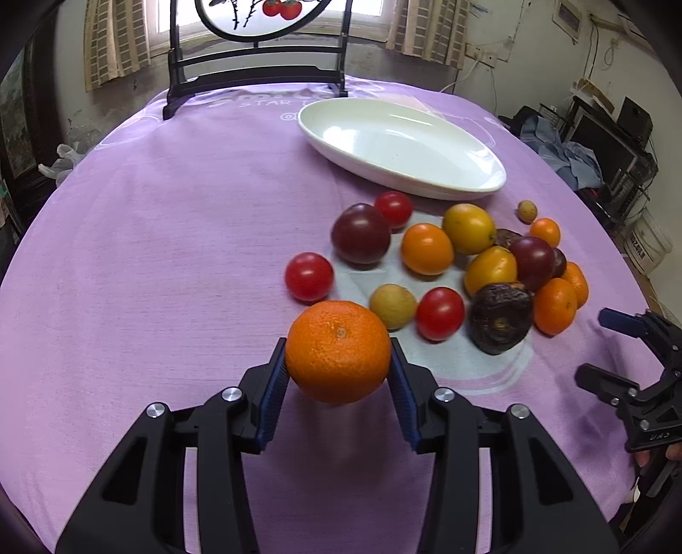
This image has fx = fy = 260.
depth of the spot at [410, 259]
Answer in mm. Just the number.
165
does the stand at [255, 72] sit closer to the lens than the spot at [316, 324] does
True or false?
False.
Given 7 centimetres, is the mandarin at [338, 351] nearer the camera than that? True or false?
False.
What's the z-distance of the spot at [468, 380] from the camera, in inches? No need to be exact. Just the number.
5
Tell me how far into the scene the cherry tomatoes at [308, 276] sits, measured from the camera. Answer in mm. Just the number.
140
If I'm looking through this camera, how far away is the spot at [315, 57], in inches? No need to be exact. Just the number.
31
